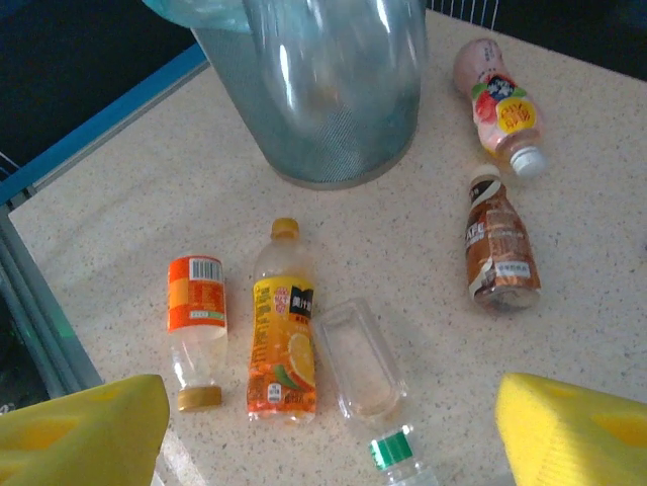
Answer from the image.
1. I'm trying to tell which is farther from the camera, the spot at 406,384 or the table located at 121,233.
the table located at 121,233
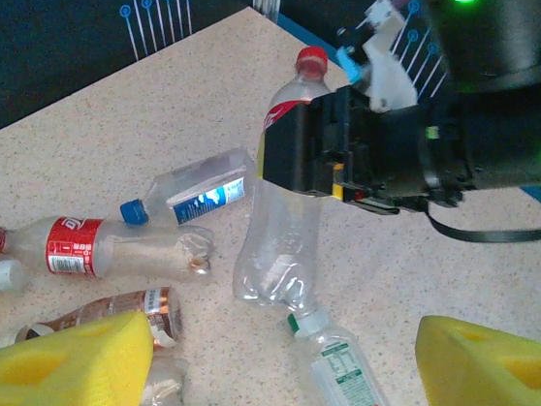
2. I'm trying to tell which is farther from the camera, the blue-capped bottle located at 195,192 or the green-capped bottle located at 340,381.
the blue-capped bottle
